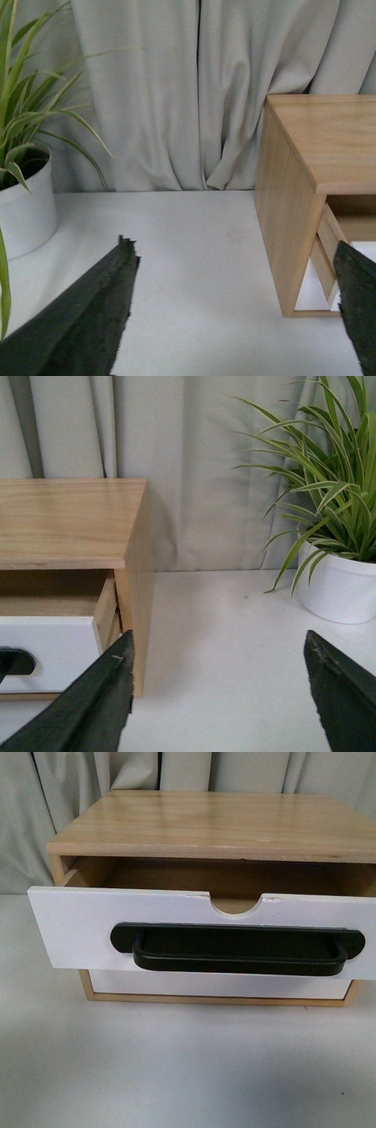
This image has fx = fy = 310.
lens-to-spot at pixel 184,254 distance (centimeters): 50
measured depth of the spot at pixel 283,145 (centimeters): 40
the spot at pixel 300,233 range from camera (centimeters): 32
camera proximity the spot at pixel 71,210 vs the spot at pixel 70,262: spot at pixel 70,262
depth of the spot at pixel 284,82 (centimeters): 49
